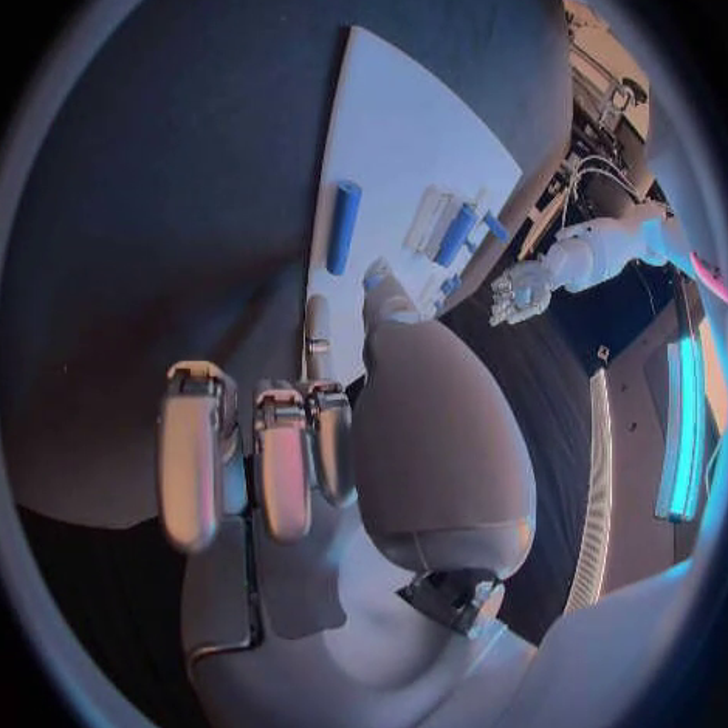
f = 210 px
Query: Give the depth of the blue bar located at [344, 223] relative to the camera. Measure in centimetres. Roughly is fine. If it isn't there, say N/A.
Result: Depth: 11 cm.
